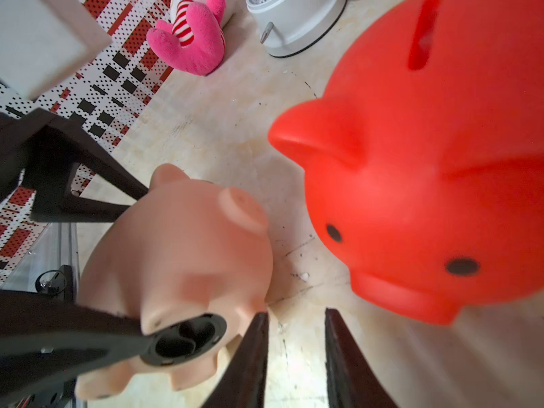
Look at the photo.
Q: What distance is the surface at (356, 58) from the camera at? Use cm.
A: 8.0 cm
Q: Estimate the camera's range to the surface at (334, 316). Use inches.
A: 3.6 in
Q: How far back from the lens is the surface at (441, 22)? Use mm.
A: 59 mm
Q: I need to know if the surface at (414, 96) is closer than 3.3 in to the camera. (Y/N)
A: Y
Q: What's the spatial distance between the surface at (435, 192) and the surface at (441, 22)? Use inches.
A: 1.7 in
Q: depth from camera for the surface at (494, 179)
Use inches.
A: 2.0 in
